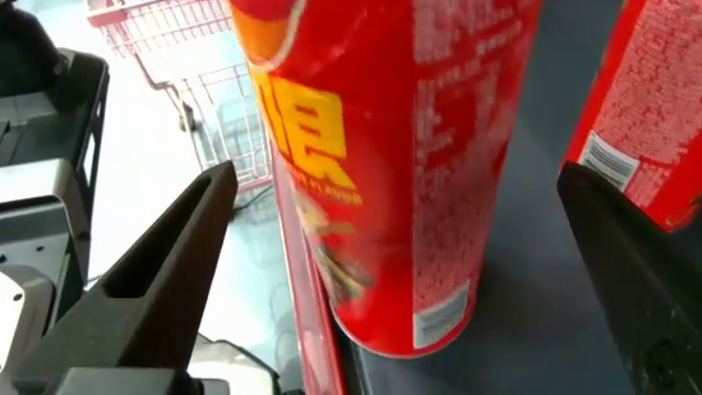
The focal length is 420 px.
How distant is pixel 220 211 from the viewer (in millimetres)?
114

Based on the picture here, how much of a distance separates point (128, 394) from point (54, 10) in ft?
10.310

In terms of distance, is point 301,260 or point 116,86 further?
point 116,86

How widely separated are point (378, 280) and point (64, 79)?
56.5cm

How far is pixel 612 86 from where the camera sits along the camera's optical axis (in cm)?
17.0

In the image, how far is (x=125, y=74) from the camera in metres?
2.002

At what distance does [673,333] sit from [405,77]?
6.8cm

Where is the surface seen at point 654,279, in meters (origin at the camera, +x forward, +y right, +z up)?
(0.081, 0.059, -0.016)

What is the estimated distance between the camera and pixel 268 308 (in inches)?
47.45

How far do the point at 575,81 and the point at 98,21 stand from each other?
978 mm

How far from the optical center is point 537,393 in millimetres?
162

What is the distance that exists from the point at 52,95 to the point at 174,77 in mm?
1076

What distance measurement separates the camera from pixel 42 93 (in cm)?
50.7

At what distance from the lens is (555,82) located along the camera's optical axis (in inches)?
10.93

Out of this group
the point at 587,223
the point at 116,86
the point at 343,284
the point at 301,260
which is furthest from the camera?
the point at 116,86

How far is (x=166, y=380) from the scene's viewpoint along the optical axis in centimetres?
6.5

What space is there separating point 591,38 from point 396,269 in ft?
0.933

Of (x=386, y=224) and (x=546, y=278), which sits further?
(x=546, y=278)

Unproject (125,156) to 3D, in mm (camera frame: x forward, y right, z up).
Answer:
(1657, -873, 160)

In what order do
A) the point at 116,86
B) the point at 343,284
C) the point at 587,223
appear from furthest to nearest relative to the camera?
the point at 116,86 → the point at 343,284 → the point at 587,223

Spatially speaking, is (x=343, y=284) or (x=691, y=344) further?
(x=343, y=284)

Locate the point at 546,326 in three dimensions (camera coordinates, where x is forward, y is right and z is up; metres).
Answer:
(0.178, 0.084, -0.055)

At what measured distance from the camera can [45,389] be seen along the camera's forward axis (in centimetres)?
6.6
